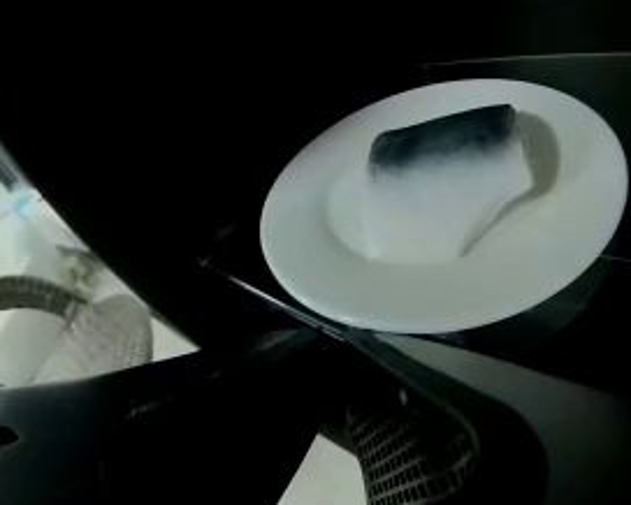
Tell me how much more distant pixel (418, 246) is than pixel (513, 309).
3.2 centimeters
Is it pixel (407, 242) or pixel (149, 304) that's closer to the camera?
Pixel (407, 242)
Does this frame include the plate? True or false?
True
